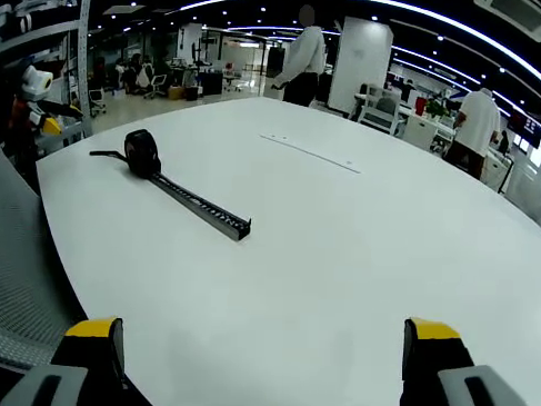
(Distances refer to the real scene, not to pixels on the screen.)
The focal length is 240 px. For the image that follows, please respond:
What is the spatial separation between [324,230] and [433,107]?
12.853 feet

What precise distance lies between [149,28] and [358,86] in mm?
5645

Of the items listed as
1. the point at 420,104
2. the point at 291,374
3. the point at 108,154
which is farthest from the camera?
the point at 420,104

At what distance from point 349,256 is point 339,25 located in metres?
6.174

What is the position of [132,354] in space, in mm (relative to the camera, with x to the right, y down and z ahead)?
(-129, 144, 162)

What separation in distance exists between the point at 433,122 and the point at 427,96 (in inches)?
129.19

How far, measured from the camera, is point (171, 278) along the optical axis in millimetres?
247

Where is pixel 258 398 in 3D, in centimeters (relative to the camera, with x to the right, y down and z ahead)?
(-0.7, 17.1, 15.4)

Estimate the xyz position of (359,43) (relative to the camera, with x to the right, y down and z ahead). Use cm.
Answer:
(216.8, -376.7, 439.0)

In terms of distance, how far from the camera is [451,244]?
381 millimetres

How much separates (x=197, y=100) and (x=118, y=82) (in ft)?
8.237

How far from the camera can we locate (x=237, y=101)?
3.586ft

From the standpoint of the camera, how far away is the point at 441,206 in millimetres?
511

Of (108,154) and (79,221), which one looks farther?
(108,154)

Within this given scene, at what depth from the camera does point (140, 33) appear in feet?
14.366

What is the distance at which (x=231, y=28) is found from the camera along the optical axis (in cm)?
547.9

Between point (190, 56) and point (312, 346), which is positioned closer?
point (312, 346)

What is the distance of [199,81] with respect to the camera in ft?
14.164

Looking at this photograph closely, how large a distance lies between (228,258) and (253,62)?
261.50 inches

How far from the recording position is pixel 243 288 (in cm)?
25.4

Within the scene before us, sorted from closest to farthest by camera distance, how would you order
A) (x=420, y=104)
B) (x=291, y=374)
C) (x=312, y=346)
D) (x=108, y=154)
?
(x=291, y=374), (x=312, y=346), (x=108, y=154), (x=420, y=104)

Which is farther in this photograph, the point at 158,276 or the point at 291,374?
the point at 158,276

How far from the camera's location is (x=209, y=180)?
17.16 inches
